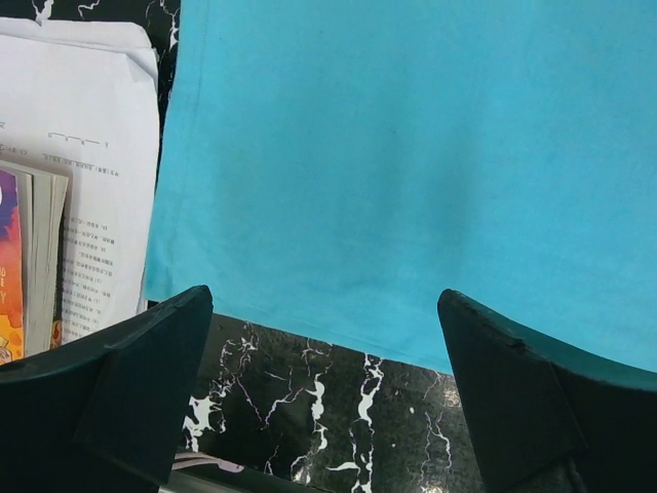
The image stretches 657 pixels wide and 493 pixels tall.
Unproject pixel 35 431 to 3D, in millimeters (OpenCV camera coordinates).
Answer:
(-45, 28, 61)

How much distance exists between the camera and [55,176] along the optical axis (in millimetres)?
271

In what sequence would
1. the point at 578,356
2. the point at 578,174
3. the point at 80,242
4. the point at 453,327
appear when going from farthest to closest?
the point at 80,242 → the point at 578,174 → the point at 453,327 → the point at 578,356

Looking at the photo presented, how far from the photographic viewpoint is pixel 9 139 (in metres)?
0.293

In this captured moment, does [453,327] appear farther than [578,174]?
No

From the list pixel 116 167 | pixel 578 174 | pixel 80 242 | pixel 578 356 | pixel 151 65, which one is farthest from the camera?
pixel 80 242

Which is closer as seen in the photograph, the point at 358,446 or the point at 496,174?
the point at 496,174

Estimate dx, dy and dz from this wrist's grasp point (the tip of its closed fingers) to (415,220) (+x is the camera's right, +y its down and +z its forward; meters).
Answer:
(0.053, -0.037, 0.091)

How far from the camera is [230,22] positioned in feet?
0.802

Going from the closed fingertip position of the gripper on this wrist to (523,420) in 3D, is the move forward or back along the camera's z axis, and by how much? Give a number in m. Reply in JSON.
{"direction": "back", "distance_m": 0.059}

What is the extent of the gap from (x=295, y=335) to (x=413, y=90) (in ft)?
0.562

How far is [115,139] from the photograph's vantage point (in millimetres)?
270

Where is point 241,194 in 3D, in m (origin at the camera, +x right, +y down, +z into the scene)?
(-0.058, -0.036, 0.263)

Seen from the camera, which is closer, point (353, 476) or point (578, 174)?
point (578, 174)

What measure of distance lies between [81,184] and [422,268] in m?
0.246

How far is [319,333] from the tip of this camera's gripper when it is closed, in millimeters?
124

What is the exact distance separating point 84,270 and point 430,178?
0.848ft

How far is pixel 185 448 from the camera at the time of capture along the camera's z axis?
0.310 meters

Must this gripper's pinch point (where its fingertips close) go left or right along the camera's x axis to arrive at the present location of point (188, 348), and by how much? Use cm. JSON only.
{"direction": "left", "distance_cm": 4.3}

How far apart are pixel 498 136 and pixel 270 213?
0.144 metres

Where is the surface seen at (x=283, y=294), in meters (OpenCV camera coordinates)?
(-0.031, 0.029, 0.269)

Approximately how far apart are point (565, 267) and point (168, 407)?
21.6cm

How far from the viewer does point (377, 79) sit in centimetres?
23.2

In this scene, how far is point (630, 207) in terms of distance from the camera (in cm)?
21.3

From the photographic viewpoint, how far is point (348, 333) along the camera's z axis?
0.863ft

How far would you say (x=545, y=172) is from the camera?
0.720 feet

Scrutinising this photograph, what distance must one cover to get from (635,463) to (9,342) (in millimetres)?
354
